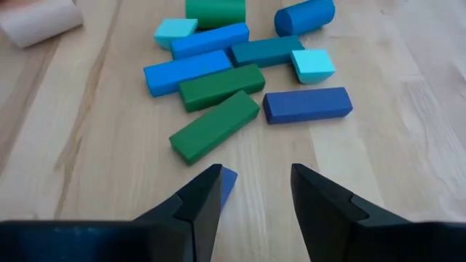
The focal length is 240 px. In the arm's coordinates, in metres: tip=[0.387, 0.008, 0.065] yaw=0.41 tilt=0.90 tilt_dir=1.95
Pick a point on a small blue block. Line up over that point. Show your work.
Small blue block: at (227, 183)
Where the gripper would land: (245, 209)
Error right in the image ≈ -0.013 m
Error up in the image ≈ 0.017 m
Image right, in the arm's axes = (cos(yaw), sin(yaw)) = (cos(0.41), sin(0.41)) = (0.917, 0.399)
Image up, in the arm's axes = (-sin(yaw), cos(yaw)) = (-0.399, 0.917)
Move = error right × image right + error up × image up = -0.013 × (0.917, 0.399) + 0.017 × (-0.399, 0.917) = (-0.019, 0.010) m
Goal = tip + move = (0.387, 0.008) + (-0.019, 0.010) = (0.368, 0.018) m
Length of the move = √((-0.019)² + 0.010²) = 0.021 m
Lined up before the move (within 0.02 m)? 0.021 ≥ 0.02, so no
